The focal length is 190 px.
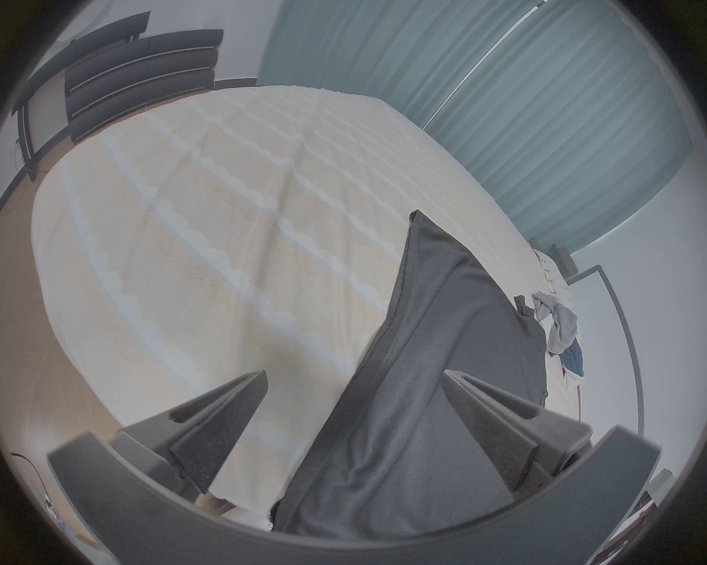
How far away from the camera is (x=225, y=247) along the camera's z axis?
0.144 metres

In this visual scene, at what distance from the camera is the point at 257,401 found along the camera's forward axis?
0.083m

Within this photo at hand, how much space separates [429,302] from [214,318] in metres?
0.218

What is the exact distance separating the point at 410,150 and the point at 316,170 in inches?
16.93

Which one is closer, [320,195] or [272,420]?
[272,420]

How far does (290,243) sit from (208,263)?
0.249 feet

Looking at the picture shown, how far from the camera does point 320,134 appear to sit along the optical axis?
300 millimetres

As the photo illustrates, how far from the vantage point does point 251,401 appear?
7.7 cm

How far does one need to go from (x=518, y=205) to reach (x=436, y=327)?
1.660 metres

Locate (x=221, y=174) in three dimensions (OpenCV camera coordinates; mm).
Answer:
(-147, -120, 170)

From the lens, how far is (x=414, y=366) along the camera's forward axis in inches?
6.95

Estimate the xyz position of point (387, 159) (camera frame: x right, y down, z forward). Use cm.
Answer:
(7.9, -27.4, 37.8)

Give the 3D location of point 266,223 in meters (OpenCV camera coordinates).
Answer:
(-0.084, -0.058, 0.172)

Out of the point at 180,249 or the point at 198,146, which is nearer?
the point at 180,249

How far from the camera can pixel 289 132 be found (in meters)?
0.261

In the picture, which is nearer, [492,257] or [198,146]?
[198,146]

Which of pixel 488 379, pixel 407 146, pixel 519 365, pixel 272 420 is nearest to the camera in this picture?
pixel 272 420

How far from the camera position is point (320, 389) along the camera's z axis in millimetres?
135

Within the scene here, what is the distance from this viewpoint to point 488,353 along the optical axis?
0.249 m

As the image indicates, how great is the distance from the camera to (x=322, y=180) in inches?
9.44

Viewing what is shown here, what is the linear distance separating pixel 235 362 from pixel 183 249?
102 millimetres

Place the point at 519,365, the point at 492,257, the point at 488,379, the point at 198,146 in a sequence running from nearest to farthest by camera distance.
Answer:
the point at 198,146 < the point at 488,379 < the point at 519,365 < the point at 492,257

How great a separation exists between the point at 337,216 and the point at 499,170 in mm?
1554
